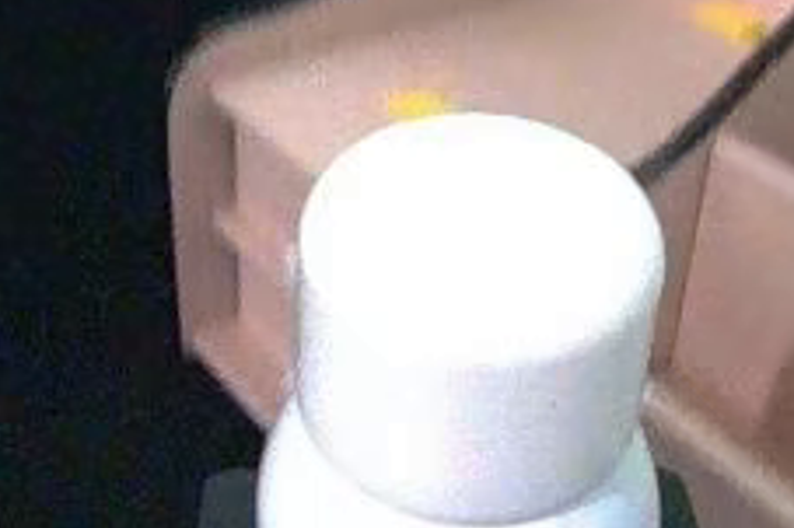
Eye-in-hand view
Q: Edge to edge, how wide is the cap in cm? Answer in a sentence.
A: That'd be about 3.1 centimeters.
